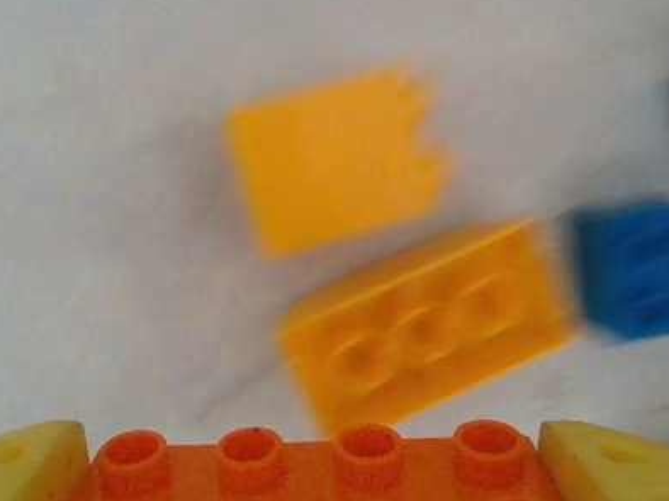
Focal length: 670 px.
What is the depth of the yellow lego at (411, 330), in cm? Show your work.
Physical size ≈ 6.3 cm
Opposite edges: (300, 379), (552, 270)
Size in the image = √((552 − 300)² + (379 − 270)²) = 275 px
Distance from the camera = focal length × physical size ÷ size in the image = 670 × 6.3 ÷ 275 = 15.3 cm
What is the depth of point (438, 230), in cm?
17.1
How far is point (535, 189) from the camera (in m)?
0.173
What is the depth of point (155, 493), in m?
0.083
